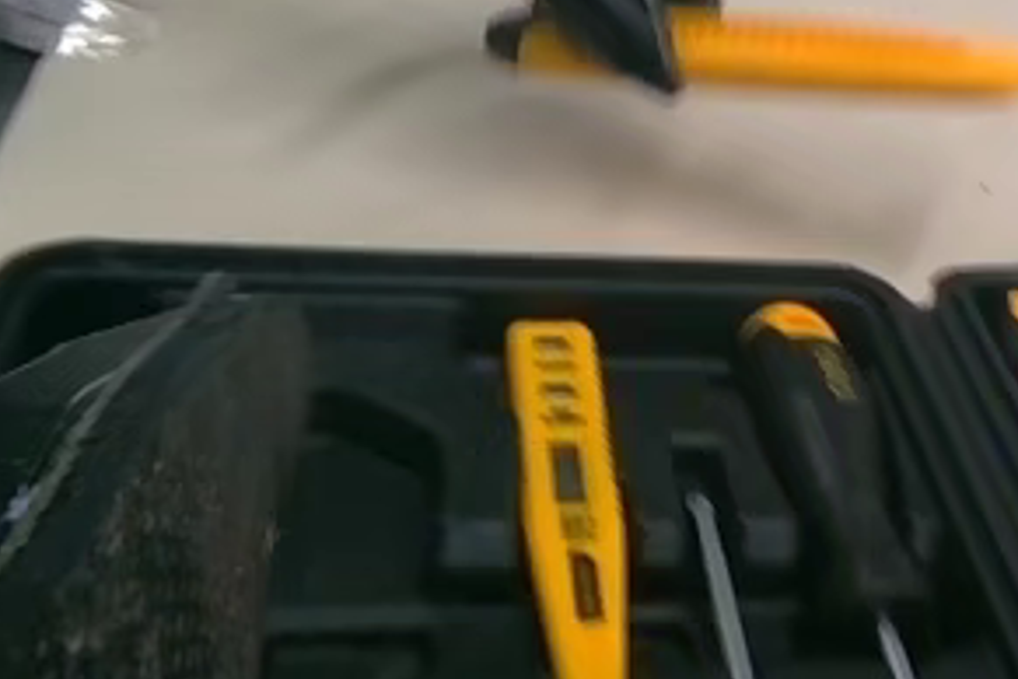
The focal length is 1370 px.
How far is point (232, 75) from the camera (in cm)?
39.2
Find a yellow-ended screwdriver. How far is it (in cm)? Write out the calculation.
Position in the image: (571, 498)
Opposite edges: (540, 619), (623, 606)
Size in the image = sqrt((623 - 540)**2 + (619 - 606)**2) = 84 px
Physical size ~ 1.4 cm
Depth = focal length * physical size / size in the image = 1370 * 1.4 / 84 = 22.8 cm
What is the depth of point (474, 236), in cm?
34.0
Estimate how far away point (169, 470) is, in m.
0.07
